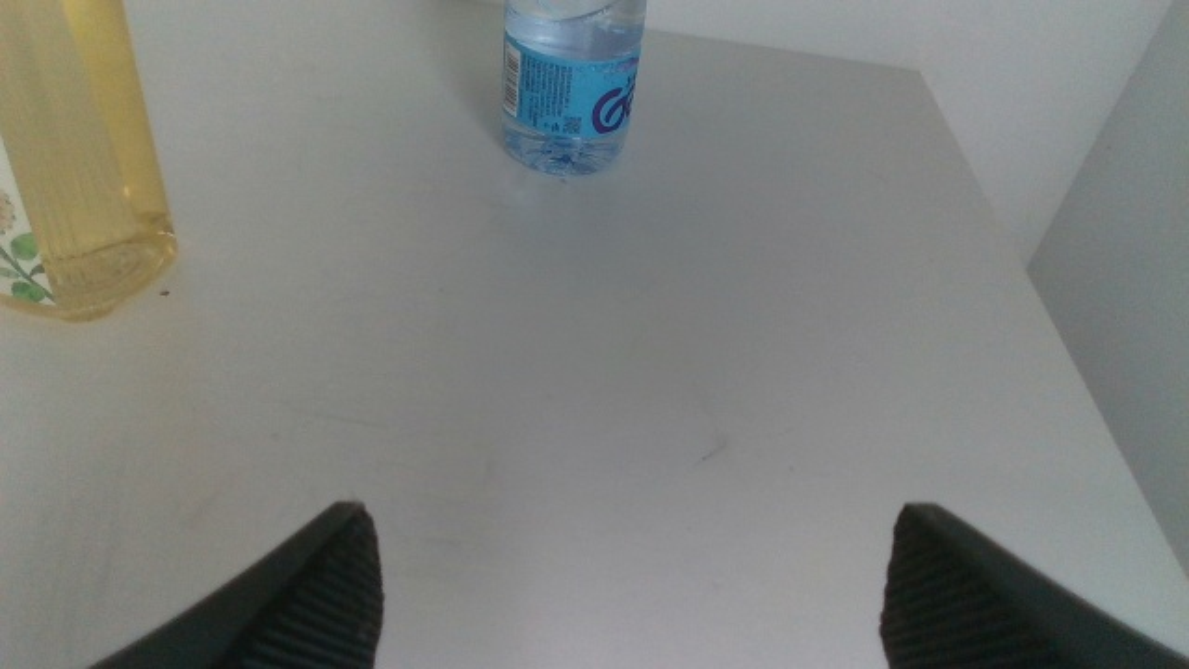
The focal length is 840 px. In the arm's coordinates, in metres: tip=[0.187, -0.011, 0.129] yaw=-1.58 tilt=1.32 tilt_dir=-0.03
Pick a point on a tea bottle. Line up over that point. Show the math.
Tea bottle: pixel (67, 168)
Going straight down, the gripper lands: below the image
Error right in the image ≈ -0.180 m
Error up in the image ≈ 0.181 m
Image right, in the arm's axes = (cos(yaw), sin(yaw)) = (cos(-1.58), sin(-1.58)) = (-0.009, -1.000)
Image up, in the arm's axes = (-sin(yaw), cos(yaw)) = (1.000, -0.009)
Move = error right × image right + error up × image up = -0.180 × (-0.009, -1.000) + 0.181 × (1.000, -0.009) = (0.183, 0.178) m
Target = tip + move = (0.187, -0.011) + (0.183, 0.178) = (0.370, 0.167) m
Distance to move = √(0.183² + 0.178²) = 0.255 m
Lined up already (within 0.02 m)? 0.255 ≥ 0.02, so no
